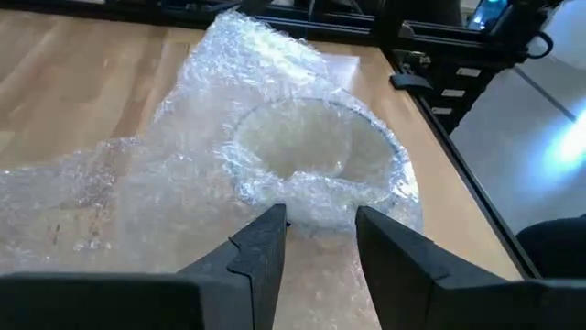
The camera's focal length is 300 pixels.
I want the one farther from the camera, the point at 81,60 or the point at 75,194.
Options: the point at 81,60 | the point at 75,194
the point at 81,60
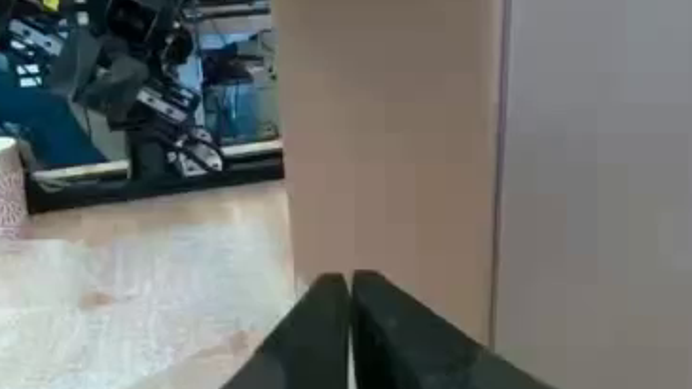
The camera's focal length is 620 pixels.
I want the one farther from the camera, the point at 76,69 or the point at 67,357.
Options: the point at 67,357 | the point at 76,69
the point at 76,69
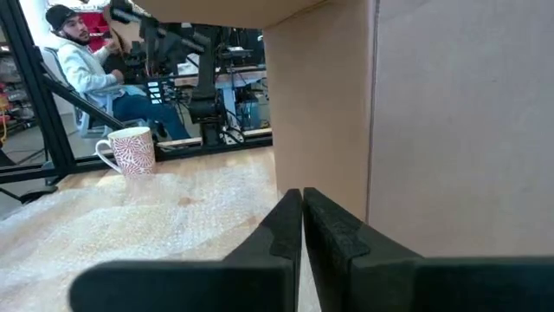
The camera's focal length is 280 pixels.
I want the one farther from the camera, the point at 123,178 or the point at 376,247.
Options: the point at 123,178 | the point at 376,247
the point at 123,178
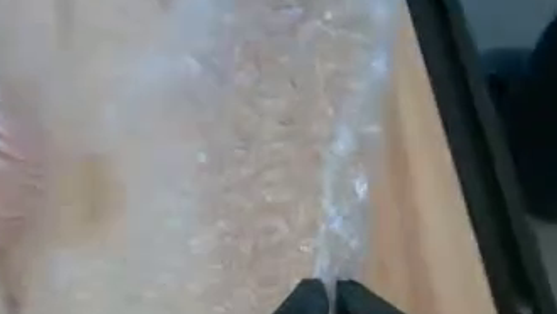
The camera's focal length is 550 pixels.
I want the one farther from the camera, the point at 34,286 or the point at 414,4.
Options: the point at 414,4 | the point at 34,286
the point at 414,4
